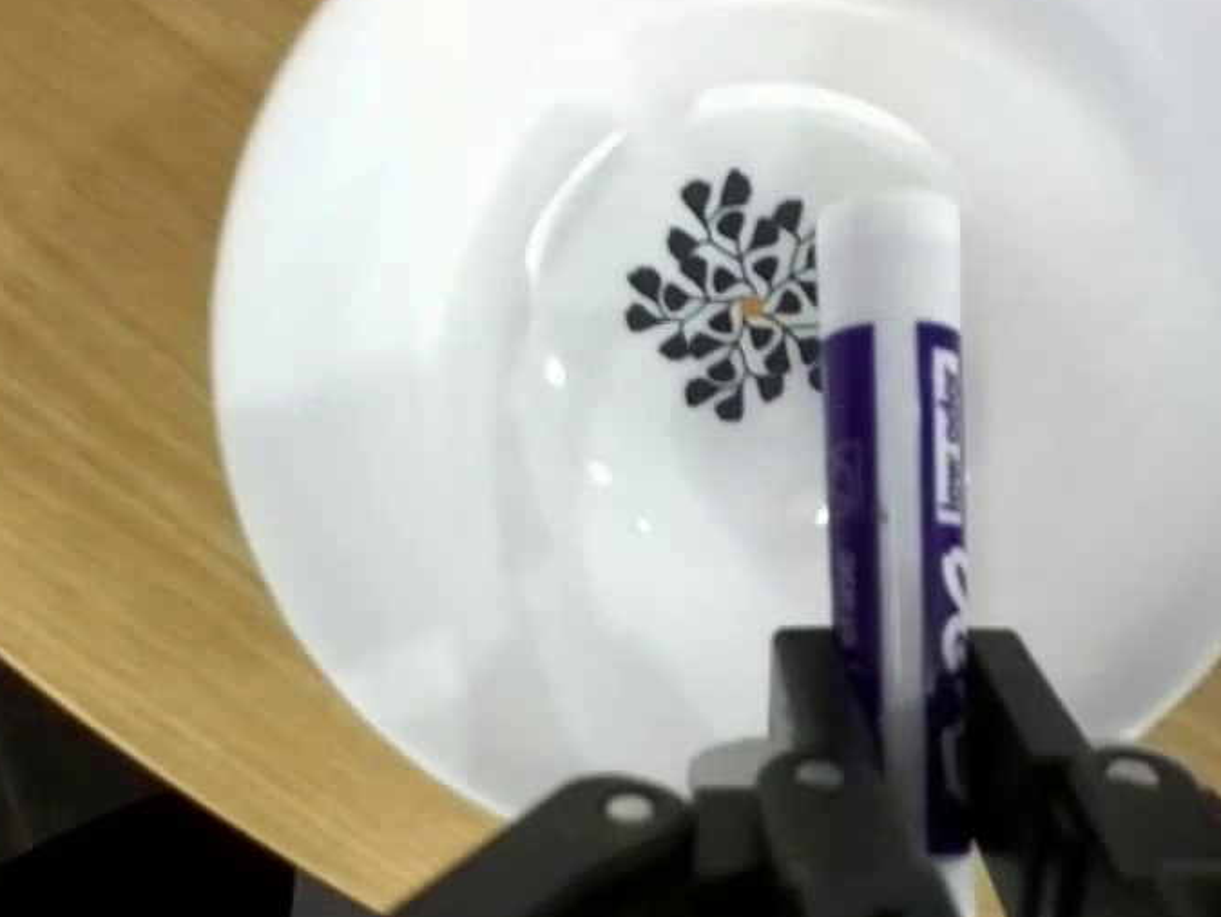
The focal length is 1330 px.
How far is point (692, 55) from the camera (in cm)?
18.7
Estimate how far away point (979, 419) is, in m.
0.213
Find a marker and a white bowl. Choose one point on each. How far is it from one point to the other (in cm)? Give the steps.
Marker: pixel (897, 495), depth: about 15.3 cm
White bowl: pixel (388, 388), depth: about 17.2 cm
Difference across the image: about 6.4 cm
Depth difference = 17.2 - 15.3 = 1.9 cm
Total distance = sqrt(difference across the image^2 + depth difference^2) = sqrt(6.4^2 + 1.9^2) = 6.7 cm
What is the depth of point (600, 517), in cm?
20.1
